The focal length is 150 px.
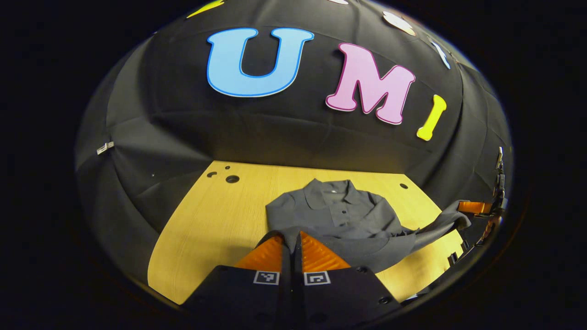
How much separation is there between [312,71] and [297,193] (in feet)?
1.53

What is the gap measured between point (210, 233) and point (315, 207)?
1.074 feet

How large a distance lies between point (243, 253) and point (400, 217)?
1.804 feet

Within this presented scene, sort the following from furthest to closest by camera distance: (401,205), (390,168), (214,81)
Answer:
(390,168) > (401,205) > (214,81)

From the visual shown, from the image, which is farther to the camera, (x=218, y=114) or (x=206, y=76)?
(x=218, y=114)

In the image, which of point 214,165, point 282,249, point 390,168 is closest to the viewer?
point 282,249

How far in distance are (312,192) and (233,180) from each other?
0.31m

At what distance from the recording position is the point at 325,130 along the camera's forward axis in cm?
51.6

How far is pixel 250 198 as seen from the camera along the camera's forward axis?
0.46 m

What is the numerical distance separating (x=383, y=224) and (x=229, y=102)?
67.8 centimetres

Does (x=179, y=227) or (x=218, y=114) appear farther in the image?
(x=218, y=114)

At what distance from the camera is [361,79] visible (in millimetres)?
368

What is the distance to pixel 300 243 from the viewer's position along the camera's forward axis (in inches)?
4.38

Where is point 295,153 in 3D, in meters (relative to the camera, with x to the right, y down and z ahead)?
(0.010, -0.070, 0.600)

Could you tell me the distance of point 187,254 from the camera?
0.23m

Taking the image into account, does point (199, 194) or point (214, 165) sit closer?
point (199, 194)

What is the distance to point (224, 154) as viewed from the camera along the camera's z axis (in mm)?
591

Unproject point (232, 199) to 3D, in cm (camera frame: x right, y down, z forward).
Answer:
(-20.0, 11.5, 44.5)

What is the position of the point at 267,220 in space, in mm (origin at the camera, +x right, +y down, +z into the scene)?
(-73, 166, 385)

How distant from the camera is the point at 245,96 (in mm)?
394

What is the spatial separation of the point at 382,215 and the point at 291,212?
1.046 feet

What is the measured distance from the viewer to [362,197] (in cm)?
50.0

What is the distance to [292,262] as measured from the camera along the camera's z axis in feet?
0.28
